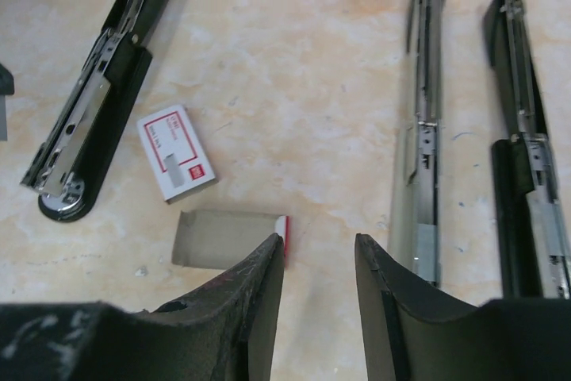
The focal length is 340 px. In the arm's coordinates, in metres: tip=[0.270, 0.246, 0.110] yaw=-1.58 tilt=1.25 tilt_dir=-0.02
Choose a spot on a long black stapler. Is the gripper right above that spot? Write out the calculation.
Long black stapler: pixel (64, 175)
Going straight down, the gripper lands at: (320, 274)
Offset right in the image ≈ -0.172 m
Offset up in the image ≈ 0.058 m
Image right, in the arm's axes = (cos(yaw), sin(yaw)) = (cos(-1.58), sin(-1.58)) = (-0.009, -1.000)
Image up, in the arm's axes = (-sin(yaw), cos(yaw)) = (1.000, -0.009)
Move = offset right × image right + offset up × image up = -0.172 × (-0.009, -1.000) + 0.058 × (1.000, -0.009) = (0.060, 0.171) m
Goal = tip + move = (0.270, 0.246) + (0.060, 0.171) = (0.330, 0.417) m
Distance to move = √(0.060² + 0.171²) = 0.181 m
Lined up (within 0.02 m)? 0.181 ≥ 0.02, so no
